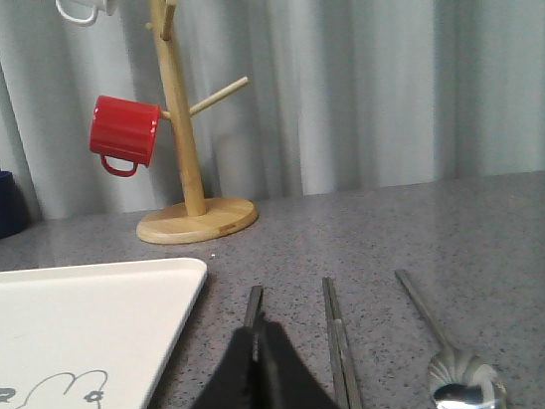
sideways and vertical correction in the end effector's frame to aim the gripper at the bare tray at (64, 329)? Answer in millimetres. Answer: 149 left; 139 down
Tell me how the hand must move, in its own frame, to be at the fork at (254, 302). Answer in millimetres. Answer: 1 left; 121 down; 246 forward
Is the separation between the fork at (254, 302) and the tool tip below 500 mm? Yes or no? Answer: Yes.
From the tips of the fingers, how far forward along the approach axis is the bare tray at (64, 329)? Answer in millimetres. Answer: 233
